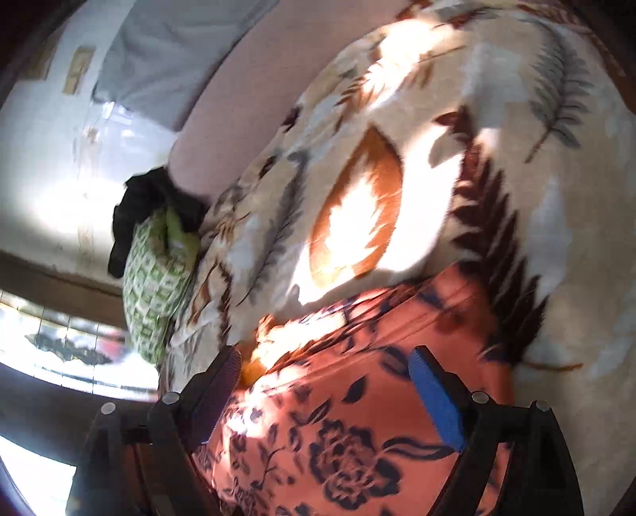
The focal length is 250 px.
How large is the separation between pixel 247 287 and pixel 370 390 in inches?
10.05

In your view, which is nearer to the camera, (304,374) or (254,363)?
(304,374)

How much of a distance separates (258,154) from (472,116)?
385mm

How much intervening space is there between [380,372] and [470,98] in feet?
0.750

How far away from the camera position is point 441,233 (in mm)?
155

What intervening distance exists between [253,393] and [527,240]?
27.0cm

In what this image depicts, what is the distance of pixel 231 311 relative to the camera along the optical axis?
365mm

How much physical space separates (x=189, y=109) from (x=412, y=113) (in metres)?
0.514

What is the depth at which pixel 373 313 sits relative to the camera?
15.7 centimetres

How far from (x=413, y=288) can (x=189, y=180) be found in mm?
524

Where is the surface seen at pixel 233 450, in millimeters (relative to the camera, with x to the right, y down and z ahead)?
(-111, 212, 235)

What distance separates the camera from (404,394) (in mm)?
124

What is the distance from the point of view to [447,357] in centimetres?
11.0

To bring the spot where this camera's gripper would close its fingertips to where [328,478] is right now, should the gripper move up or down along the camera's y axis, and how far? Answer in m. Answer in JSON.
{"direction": "down", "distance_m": 0.109}

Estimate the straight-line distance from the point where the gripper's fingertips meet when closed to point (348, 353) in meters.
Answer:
0.040

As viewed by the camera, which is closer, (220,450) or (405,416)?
(405,416)

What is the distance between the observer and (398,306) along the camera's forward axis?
13.7cm

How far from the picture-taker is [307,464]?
0.508 ft

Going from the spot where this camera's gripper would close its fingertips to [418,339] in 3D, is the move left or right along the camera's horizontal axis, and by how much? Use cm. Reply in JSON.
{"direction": "right", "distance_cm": 5.2}

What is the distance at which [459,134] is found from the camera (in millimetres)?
146

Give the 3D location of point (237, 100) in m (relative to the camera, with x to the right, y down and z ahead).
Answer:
(-0.156, -0.331, 0.340)

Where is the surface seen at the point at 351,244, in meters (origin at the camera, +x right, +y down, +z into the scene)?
(0.026, -0.032, 0.217)

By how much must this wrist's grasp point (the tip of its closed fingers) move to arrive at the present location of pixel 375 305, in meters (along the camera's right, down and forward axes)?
(0.035, -0.019, 0.034)

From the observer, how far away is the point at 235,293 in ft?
1.213

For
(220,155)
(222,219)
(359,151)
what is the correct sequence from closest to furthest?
1. (359,151)
2. (220,155)
3. (222,219)

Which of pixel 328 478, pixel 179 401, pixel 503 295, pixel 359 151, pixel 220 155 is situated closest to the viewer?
pixel 179 401

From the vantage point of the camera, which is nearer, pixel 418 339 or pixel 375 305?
pixel 418 339
